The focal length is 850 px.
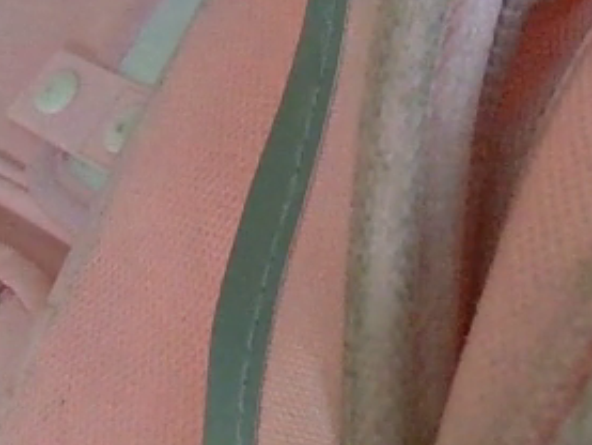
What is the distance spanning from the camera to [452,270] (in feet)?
0.218

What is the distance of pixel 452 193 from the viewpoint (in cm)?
6.7

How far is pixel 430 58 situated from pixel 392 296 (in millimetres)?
19

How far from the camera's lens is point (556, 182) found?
0.059m

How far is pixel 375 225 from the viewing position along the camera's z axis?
0.065m

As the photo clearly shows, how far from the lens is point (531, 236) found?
0.059m

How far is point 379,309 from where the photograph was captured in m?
0.065

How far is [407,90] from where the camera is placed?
6.5 centimetres

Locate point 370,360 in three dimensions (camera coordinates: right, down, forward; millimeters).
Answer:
(6, 11, 65)

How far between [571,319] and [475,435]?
0.010m

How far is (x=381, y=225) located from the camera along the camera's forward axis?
0.214ft

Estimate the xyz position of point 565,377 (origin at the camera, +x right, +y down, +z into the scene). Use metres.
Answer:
(0.017, 0.010, 0.053)

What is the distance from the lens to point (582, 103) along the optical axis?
0.060m

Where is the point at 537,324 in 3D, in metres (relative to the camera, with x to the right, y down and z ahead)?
(0.016, 0.007, 0.056)
